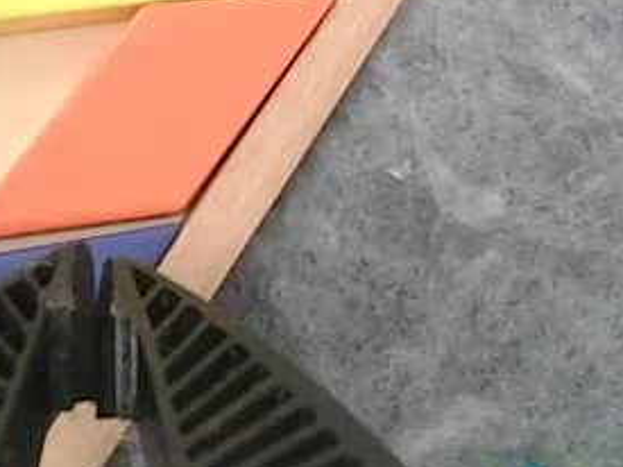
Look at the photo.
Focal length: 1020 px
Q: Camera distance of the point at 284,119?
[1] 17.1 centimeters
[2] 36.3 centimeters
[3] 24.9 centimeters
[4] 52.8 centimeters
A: [1]
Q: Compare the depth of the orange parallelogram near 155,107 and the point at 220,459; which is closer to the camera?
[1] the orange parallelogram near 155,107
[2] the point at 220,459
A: [2]
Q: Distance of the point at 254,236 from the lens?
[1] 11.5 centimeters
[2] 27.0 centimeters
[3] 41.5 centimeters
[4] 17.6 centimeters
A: [4]
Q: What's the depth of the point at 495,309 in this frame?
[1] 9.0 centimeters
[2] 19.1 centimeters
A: [2]
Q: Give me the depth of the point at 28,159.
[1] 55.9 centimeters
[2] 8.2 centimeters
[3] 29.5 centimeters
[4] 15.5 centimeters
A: [4]
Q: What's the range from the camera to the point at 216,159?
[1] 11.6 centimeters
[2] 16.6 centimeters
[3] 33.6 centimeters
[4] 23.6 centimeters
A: [2]
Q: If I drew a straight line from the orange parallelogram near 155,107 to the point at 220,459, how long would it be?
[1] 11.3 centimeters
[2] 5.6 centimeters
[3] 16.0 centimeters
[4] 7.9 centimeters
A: [4]
